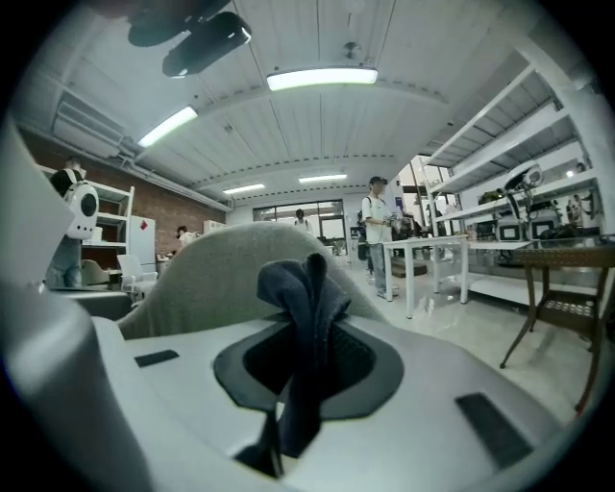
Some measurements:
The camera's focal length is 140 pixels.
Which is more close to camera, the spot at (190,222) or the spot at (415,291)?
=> The spot at (415,291), I think.
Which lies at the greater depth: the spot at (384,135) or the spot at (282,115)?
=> Farther: the spot at (384,135)
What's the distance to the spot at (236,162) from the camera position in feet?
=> It's roughly 10 ft from the lens.
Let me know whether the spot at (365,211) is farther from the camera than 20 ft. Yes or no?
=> no
